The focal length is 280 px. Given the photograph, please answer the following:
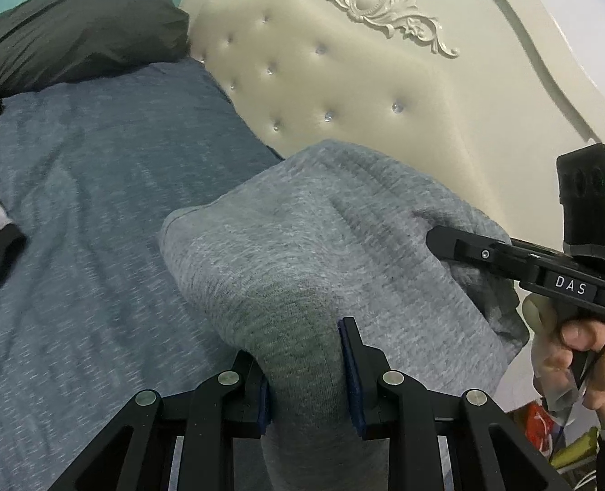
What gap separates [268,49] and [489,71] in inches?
16.87

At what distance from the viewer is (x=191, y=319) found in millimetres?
299

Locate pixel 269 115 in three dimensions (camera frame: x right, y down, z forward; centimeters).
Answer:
(-7.1, -27.4, 54.5)

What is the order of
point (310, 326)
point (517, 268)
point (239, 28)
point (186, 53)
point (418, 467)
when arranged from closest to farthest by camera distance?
point (418, 467), point (310, 326), point (517, 268), point (239, 28), point (186, 53)

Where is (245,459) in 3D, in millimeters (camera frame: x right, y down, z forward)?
(-60, 219, 223)

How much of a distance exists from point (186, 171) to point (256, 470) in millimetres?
438

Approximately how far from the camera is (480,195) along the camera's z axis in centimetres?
35.0

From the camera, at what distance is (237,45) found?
1.729ft

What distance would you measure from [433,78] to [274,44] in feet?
1.09

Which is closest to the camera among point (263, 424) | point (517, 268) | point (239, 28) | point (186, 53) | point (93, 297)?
point (263, 424)

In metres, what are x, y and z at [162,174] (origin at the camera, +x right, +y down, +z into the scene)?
(-0.227, -0.116, 0.405)

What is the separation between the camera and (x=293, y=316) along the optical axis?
9.2 cm

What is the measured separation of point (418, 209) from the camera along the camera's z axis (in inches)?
6.55

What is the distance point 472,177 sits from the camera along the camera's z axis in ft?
1.14

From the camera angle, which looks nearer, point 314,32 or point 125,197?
point 125,197

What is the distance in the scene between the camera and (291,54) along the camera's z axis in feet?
1.50

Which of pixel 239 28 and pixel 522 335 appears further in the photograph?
pixel 239 28

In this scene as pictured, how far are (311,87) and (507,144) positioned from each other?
0.35m

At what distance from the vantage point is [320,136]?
0.49m

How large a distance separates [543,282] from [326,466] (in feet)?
0.46

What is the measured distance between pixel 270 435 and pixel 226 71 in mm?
721

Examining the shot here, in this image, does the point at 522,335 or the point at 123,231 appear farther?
the point at 123,231

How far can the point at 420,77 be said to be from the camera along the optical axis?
34.2 cm
